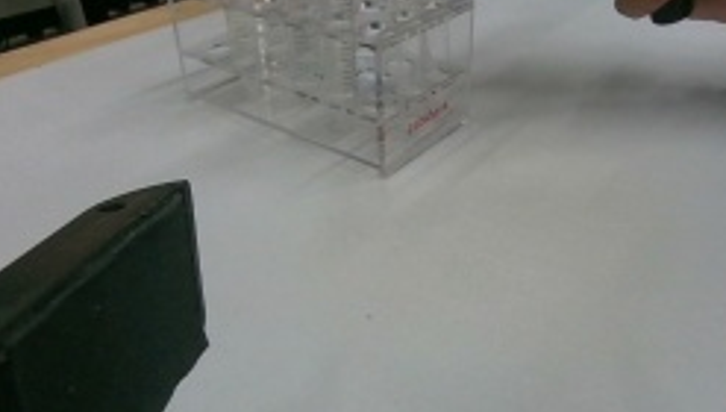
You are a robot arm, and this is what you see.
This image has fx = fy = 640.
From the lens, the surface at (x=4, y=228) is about 302 mm away.
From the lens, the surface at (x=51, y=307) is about 66 mm away.
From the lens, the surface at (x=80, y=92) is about 417 mm away.
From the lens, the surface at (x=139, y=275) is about 79 mm away.
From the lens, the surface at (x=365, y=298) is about 252 mm away.
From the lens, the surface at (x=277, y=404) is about 214 mm away.
